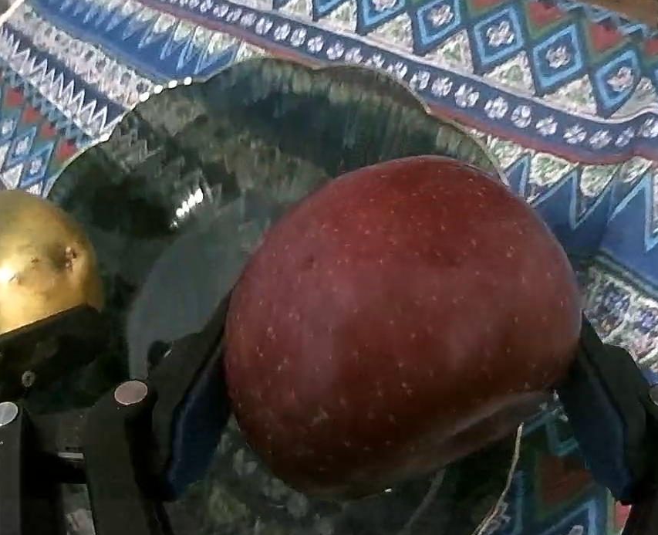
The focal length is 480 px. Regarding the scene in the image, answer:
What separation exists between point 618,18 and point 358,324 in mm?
244

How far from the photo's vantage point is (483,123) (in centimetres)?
21.8

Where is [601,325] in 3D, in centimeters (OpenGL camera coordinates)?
(9.6, -2.5, -15.1)

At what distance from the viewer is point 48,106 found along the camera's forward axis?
0.319m

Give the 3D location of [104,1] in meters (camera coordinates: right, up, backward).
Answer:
(-0.207, 0.217, -0.336)

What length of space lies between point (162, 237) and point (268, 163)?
0.234ft

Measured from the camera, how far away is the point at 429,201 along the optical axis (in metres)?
0.078

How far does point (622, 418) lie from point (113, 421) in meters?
0.085

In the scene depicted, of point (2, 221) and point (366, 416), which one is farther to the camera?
point (2, 221)

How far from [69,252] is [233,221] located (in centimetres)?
10.3

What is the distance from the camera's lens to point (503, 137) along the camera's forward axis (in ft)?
0.696

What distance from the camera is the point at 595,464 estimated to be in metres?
0.074

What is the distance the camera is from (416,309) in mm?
68

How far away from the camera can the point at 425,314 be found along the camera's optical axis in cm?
6.7

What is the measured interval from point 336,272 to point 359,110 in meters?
0.164

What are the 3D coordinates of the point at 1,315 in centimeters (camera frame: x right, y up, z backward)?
(-10.6, -2.1, -12.7)

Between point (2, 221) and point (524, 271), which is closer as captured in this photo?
point (524, 271)

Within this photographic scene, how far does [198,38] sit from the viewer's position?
29.3 centimetres

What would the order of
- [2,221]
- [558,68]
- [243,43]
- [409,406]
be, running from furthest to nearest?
[243,43] → [558,68] → [2,221] → [409,406]

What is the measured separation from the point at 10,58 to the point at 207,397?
1.383 ft

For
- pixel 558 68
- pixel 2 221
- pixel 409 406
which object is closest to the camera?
pixel 409 406

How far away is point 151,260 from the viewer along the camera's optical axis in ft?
0.797

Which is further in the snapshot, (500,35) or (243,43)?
(243,43)
